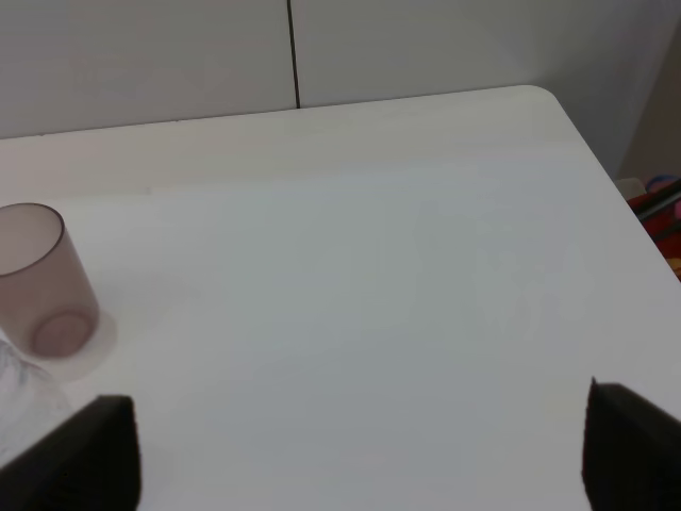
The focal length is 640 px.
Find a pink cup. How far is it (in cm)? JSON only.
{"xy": [43, 281], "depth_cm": 40.8}
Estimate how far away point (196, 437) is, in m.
0.413
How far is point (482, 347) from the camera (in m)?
0.449
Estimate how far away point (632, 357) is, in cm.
43.8
